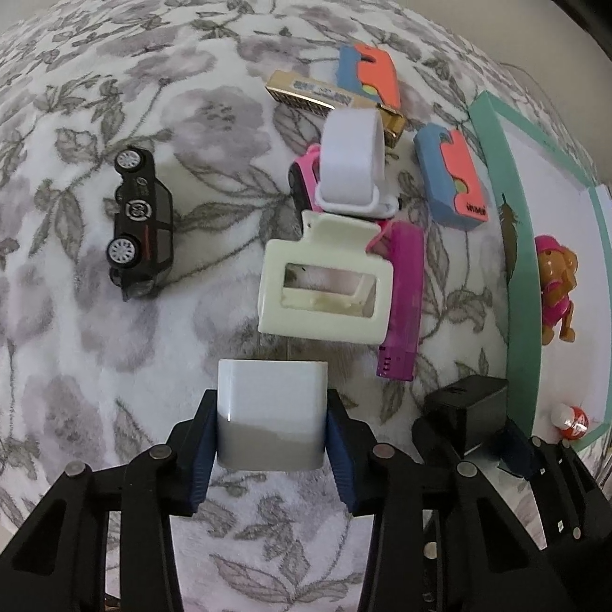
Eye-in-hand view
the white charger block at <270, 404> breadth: 4.0 cm
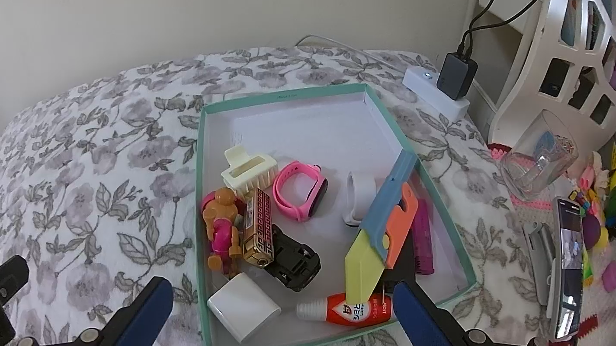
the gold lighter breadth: 2.3 cm
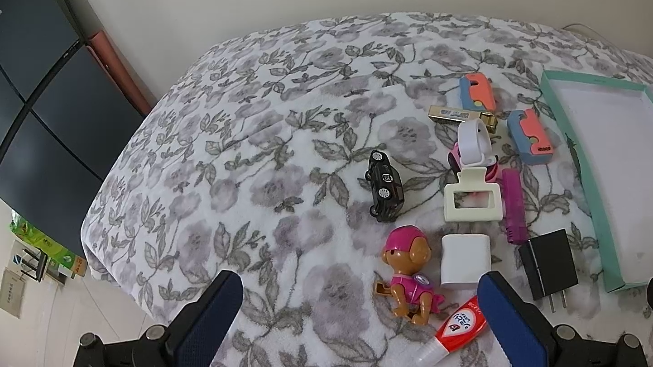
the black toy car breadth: 2.9 cm
